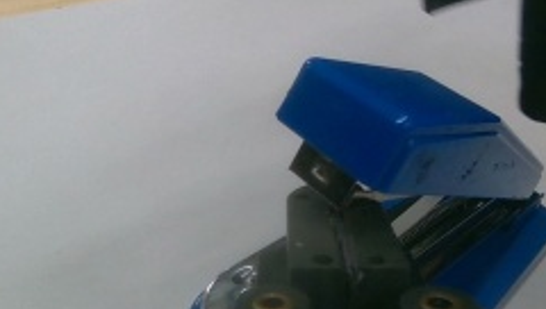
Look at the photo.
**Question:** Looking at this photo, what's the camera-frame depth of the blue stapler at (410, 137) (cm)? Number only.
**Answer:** 7.6

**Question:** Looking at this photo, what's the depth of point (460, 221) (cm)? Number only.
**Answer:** 14.1

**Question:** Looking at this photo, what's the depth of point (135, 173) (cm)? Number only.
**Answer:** 18.0

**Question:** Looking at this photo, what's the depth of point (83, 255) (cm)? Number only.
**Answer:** 14.8

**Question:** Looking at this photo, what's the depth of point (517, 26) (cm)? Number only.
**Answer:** 35.7

